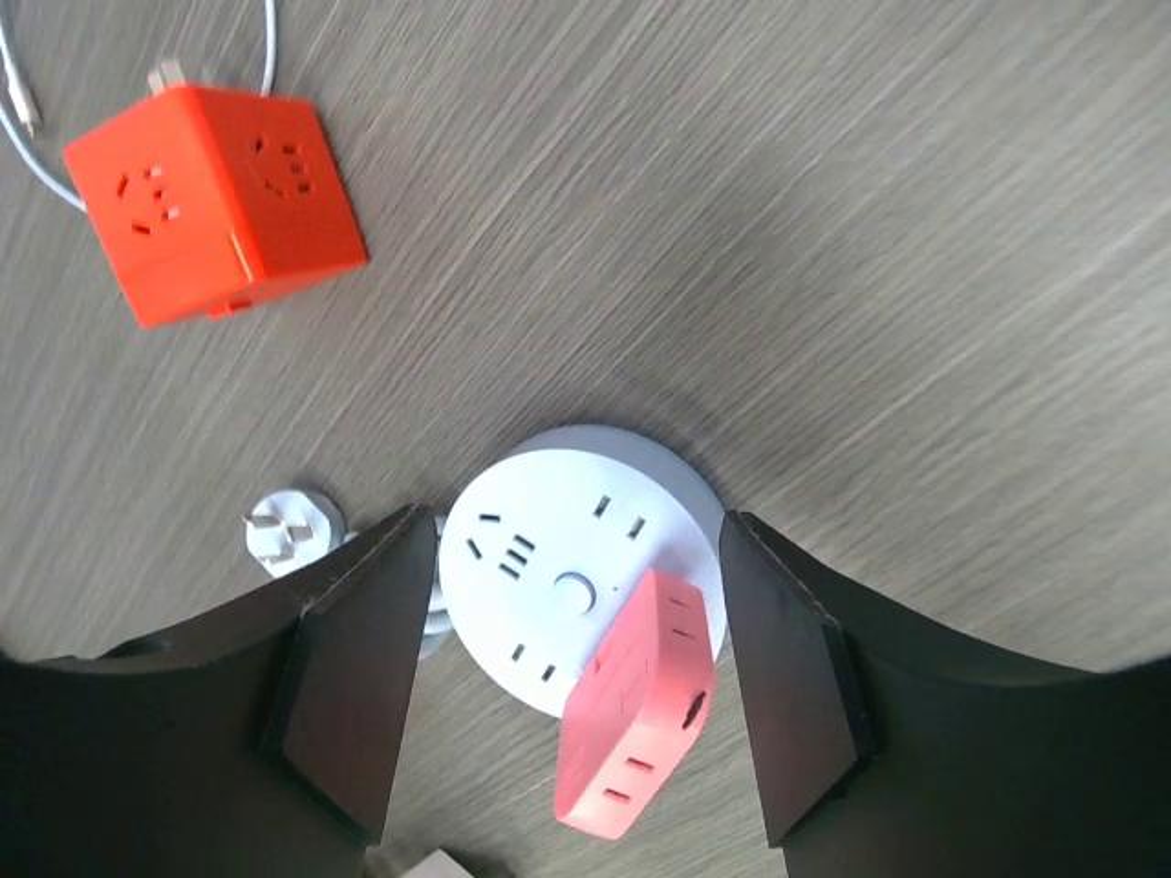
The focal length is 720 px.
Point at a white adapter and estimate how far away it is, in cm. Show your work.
Location: (558, 529)
Opposite edges: (448, 613), (722, 509)
Apparent size = sqrt((722 - 448)^2 + (613 - 509)^2) = 293 px
Actual size ≈ 10.3 cm
Distance from the camera = focal length * actual size / apparent size = 720 * 10.3 / 293 = 25.3 cm
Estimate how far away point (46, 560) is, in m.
0.40
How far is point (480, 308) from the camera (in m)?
0.25
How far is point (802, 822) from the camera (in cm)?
9.1
